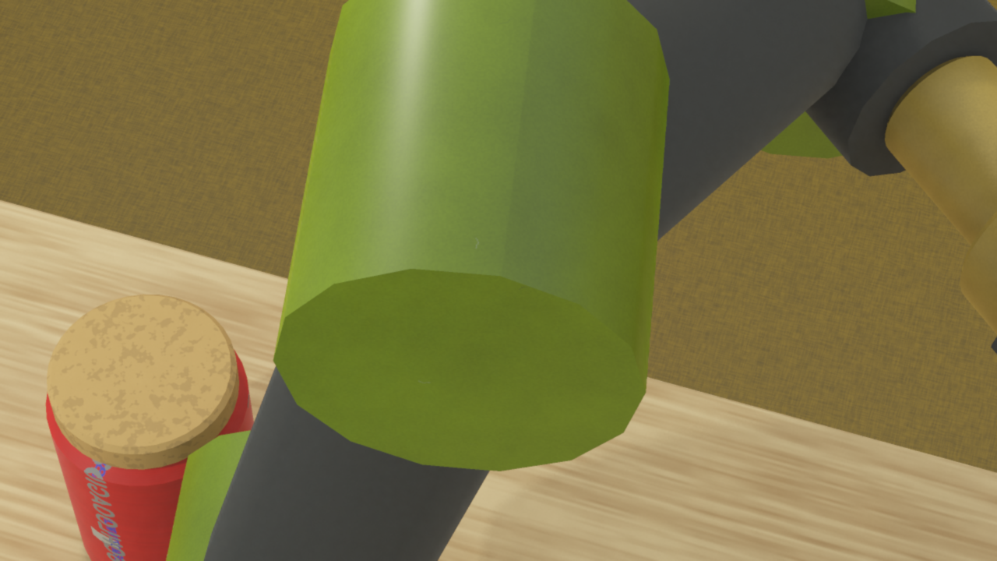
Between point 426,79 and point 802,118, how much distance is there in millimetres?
268

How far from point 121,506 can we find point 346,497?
0.792 feet

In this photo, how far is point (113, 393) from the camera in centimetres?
85.4

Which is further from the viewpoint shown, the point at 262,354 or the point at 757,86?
the point at 262,354

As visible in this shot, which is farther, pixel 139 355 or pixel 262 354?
pixel 262 354

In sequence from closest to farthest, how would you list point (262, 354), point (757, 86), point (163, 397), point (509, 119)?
point (509, 119)
point (757, 86)
point (163, 397)
point (262, 354)

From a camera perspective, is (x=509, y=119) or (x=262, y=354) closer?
(x=509, y=119)

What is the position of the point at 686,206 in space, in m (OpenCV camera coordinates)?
(0.053, -0.021, 0.640)

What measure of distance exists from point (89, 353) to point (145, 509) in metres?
0.063

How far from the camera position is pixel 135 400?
2.798 ft

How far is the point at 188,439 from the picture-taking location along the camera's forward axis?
845mm

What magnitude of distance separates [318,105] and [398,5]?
1.631 meters

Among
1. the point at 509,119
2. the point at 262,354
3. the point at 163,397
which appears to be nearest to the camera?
the point at 509,119

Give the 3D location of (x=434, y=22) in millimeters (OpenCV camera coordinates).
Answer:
(-16, -64, 569)

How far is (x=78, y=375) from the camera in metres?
0.859

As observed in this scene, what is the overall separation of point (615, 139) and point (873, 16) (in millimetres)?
214

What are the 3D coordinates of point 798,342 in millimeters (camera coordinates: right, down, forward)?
(269, 55, 2052)

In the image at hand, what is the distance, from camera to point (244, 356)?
3.295 feet

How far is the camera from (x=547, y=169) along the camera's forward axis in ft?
1.792

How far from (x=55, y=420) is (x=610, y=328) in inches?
14.93

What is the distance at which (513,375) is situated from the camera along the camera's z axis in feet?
1.833

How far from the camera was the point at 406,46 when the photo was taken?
0.569 metres

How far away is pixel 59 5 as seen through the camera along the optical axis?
2.269 metres
